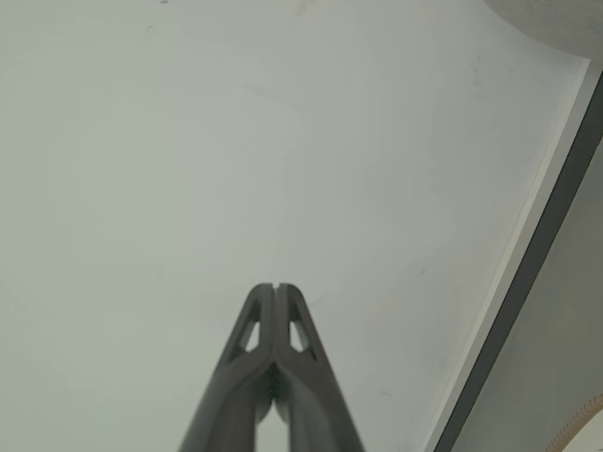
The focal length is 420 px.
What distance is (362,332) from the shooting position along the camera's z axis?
733 millimetres

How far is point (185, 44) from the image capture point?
50.9 cm

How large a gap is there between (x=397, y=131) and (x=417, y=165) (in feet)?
0.194

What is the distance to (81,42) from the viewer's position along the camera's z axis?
1.621 feet

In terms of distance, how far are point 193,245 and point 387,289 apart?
1.054ft

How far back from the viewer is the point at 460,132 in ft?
1.961

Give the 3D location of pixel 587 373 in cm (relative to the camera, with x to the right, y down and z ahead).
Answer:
(40.8, 21.0, 59.2)

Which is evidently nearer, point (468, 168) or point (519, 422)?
point (468, 168)

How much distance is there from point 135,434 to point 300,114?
0.692 meters

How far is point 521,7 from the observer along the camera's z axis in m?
0.333

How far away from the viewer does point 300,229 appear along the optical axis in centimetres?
63.3

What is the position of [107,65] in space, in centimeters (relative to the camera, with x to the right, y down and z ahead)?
(-23.2, -19.1, 50.9)

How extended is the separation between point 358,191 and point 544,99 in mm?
274

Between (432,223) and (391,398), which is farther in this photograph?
(391,398)

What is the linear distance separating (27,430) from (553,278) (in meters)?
1.000

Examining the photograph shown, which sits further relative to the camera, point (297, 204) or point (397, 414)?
point (397, 414)

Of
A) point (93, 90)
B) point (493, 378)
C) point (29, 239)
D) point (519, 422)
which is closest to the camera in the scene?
point (93, 90)

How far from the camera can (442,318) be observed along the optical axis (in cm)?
74.0

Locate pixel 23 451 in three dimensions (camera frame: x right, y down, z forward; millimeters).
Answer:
(-572, 462, 782)

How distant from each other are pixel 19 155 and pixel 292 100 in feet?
1.187

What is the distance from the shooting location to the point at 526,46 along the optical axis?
55.9 cm

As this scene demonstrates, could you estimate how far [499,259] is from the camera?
69.9 centimetres

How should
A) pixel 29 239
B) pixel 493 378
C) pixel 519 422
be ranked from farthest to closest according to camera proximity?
pixel 493 378
pixel 519 422
pixel 29 239
